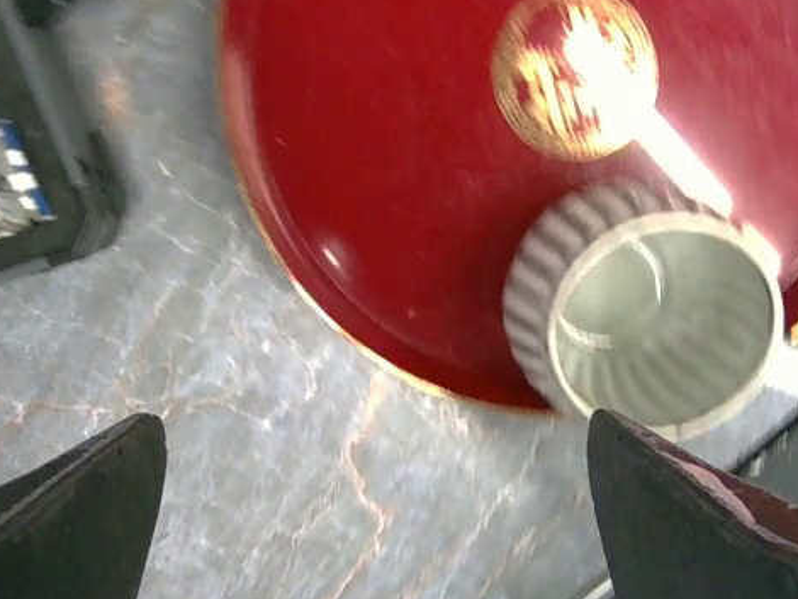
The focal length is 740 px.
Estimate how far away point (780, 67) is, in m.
0.318
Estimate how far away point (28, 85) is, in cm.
27.2
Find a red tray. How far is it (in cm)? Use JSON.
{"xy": [786, 26], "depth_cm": 31.4}
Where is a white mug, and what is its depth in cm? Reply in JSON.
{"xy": [642, 289], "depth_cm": 33.6}
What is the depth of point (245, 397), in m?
0.357
